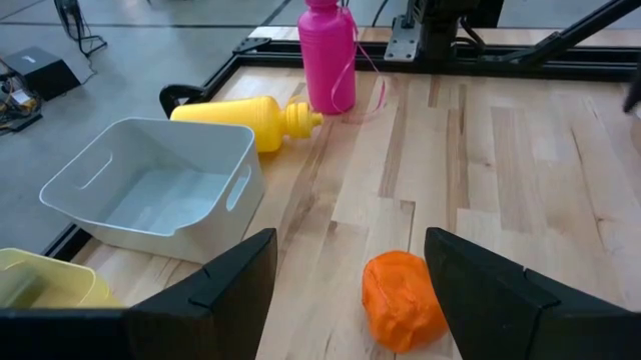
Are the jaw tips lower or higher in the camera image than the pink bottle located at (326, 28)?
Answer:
lower
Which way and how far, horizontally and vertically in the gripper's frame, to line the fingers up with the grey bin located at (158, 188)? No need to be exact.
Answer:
left: 9 inches / down: 4 inches
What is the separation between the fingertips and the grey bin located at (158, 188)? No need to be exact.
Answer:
15 inches
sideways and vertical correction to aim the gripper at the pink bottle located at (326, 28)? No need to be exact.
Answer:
left: 0 inches / up: 4 inches
